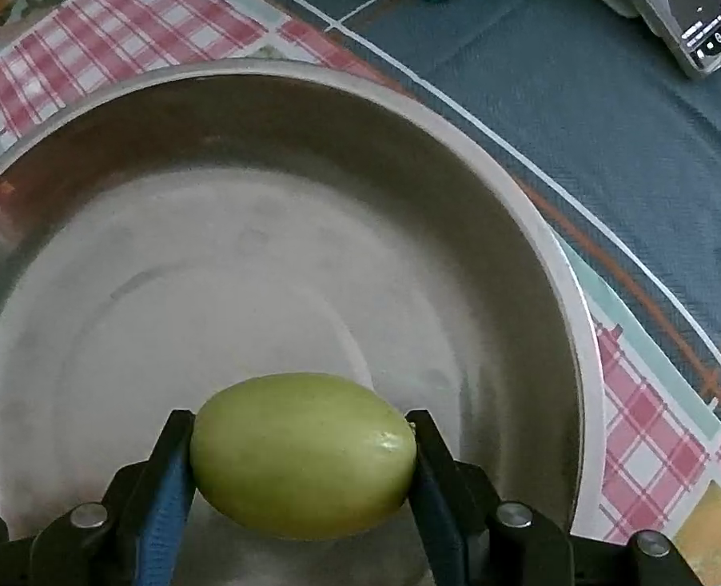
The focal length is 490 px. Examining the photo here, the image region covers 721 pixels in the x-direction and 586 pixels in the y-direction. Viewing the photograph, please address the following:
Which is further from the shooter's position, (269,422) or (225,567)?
(225,567)

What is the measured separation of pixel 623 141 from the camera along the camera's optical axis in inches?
7.00

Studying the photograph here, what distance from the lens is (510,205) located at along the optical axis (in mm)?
131

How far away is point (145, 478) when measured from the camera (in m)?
0.083

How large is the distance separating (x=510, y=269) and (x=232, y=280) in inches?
3.51

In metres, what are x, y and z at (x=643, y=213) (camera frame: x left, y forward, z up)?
(-0.112, 0.168, 0.031)

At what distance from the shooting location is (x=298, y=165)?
16.3 cm

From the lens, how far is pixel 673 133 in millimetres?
180

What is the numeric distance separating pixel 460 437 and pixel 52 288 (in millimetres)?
153

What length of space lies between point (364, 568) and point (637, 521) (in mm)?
92

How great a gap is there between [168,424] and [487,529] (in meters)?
0.073

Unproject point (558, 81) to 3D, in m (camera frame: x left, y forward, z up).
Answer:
(-0.088, 0.187, 0.090)

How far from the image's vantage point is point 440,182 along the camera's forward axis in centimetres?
14.3

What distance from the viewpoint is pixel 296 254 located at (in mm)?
161

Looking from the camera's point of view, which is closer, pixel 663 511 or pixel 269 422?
pixel 269 422

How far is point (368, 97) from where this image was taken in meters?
0.141

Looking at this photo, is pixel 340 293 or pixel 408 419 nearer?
pixel 408 419
